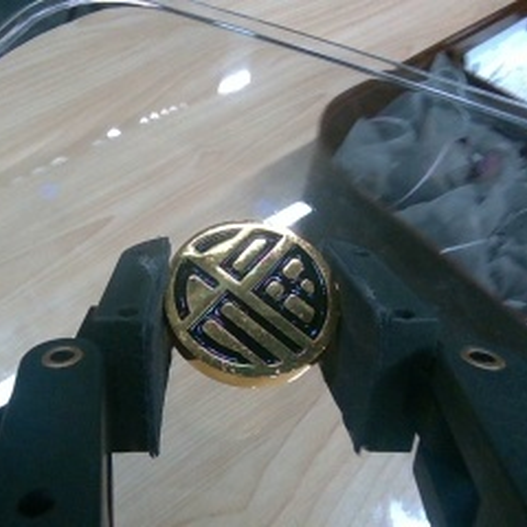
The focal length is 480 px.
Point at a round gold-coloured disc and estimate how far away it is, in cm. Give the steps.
Pixel: (249, 295)
Edges: (251, 222), (251, 385)
Span in the image = 385 - 222 = 163 px
True span: about 3.4 cm
Depth = focal length * true span / span in the image = 480 * 3.4 / 163 = 10.0 cm
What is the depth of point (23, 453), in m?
0.054
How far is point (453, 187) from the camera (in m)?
0.215
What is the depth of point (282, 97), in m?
0.332
